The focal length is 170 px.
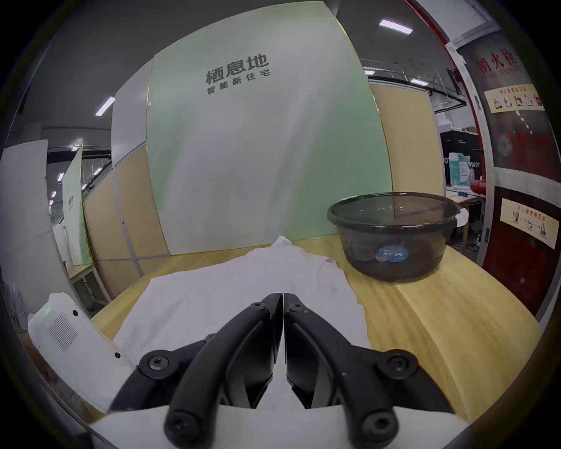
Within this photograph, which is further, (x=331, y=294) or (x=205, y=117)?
(x=205, y=117)

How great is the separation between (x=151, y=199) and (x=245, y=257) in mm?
641

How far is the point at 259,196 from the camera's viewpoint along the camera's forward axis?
25.77 inches

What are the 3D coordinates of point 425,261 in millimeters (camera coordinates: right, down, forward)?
(295, 74, 249)

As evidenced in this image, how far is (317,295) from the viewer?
340 mm

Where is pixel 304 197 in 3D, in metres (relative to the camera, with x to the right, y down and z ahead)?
(0.091, -0.108, 0.637)

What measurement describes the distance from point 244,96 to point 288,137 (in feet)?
0.914

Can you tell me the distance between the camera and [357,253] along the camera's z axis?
354 millimetres

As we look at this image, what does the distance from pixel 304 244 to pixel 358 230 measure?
0.343 metres

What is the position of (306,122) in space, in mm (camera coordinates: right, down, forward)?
(101, -397, 563)

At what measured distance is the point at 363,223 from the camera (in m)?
0.285

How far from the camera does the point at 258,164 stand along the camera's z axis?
624 millimetres

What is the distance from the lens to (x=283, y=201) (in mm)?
650

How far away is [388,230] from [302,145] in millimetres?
473

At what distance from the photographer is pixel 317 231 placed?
66.5cm

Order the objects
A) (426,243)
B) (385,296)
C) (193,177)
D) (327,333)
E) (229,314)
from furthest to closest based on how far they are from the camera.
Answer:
1. (193,177)
2. (229,314)
3. (385,296)
4. (426,243)
5. (327,333)

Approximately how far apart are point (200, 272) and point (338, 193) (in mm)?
583

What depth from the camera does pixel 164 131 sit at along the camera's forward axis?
24.29 inches

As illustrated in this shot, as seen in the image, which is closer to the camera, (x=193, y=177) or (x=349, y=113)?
(x=349, y=113)

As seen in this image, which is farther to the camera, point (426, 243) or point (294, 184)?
point (294, 184)

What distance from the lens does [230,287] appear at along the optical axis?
42.1 cm

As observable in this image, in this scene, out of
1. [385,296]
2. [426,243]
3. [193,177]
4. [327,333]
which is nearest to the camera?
[327,333]

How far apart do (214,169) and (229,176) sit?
75 mm
